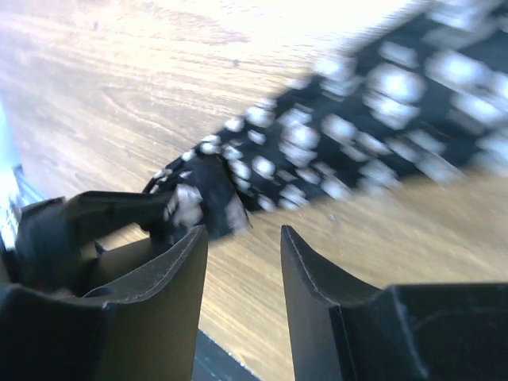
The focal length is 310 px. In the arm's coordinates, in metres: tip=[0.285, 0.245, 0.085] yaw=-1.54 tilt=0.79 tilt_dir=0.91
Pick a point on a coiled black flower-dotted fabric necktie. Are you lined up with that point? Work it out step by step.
Coiled black flower-dotted fabric necktie: pixel (415, 105)
Where the gripper would land, going straight down: (308, 191)
Offset right in the image ≈ 0.053 m
Offset up in the image ≈ 0.057 m
Image right, in the arm's axes = (cos(yaw), sin(yaw)) = (cos(-1.54), sin(-1.54)) = (0.031, -1.000)
Image up, in the arm's axes = (-sin(yaw), cos(yaw)) = (1.000, 0.031)
Move = offset right × image right + offset up × image up = 0.053 × (0.031, -1.000) + 0.057 × (1.000, 0.031) = (0.059, -0.051) m
Goal = tip + move = (0.285, 0.245) + (0.059, -0.051) = (0.344, 0.194) m
Length of the move = √(0.059² + (-0.051)²) = 0.078 m
Lined up (within 0.02 m)? 0.078 ≥ 0.02, so no
